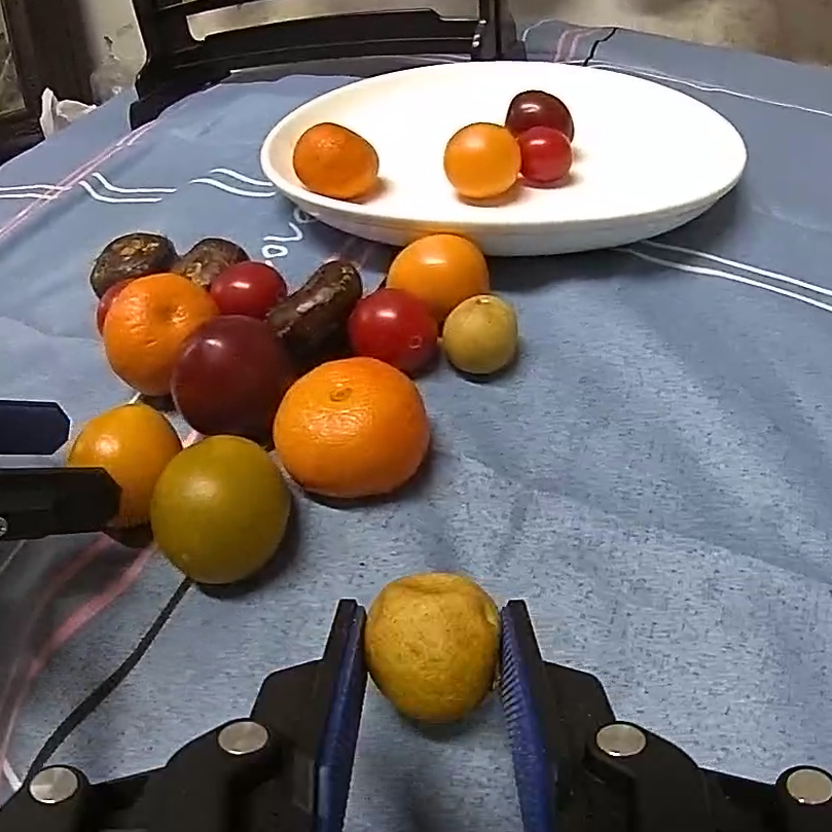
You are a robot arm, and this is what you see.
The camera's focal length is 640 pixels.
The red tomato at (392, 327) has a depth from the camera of 203 mm.
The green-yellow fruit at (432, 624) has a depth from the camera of 110 mm.
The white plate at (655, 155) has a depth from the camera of 317 mm.
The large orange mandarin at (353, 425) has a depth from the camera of 166 mm.
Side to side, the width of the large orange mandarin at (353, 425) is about 43 mm.
